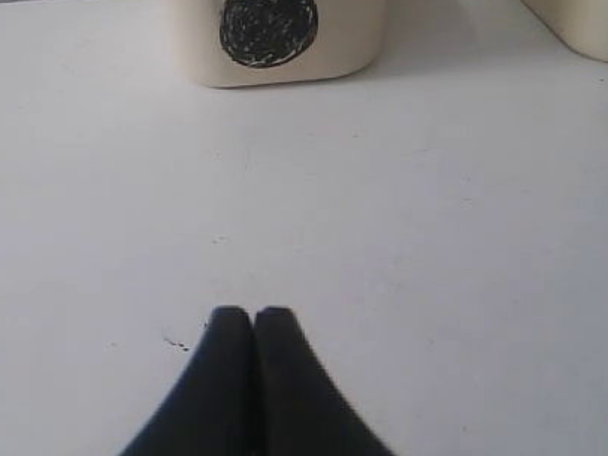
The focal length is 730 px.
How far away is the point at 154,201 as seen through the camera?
42.2 centimetres

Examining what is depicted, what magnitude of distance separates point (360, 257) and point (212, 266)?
0.075 metres

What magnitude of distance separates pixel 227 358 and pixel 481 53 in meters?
0.495

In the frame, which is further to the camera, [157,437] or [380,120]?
[380,120]

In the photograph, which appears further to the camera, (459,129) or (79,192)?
(459,129)

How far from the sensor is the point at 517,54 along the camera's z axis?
1.785 feet

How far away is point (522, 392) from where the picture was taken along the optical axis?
31.2cm

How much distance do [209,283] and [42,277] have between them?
8.8 centimetres

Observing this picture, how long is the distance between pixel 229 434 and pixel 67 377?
26.2 centimetres

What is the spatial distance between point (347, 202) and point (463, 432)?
153mm

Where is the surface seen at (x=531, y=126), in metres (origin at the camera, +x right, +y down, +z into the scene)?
(0.140, -0.064, 0.469)

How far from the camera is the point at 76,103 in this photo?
518mm

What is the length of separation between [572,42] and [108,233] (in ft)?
1.157

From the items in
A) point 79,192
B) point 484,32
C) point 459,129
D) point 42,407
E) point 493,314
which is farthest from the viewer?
point 484,32

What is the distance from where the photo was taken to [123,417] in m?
0.306

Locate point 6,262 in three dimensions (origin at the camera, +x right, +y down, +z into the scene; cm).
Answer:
(-15.8, 1.9, 38.5)

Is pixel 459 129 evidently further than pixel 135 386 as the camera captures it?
Yes

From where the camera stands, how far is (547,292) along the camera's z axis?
0.356 meters

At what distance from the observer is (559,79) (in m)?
0.512

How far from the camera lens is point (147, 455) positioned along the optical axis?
0.077m

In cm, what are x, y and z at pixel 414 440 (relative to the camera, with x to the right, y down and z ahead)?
(4.2, 8.0, 29.5)

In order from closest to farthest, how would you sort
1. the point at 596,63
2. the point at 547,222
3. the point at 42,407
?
the point at 42,407, the point at 547,222, the point at 596,63

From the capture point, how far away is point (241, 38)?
19.15 inches
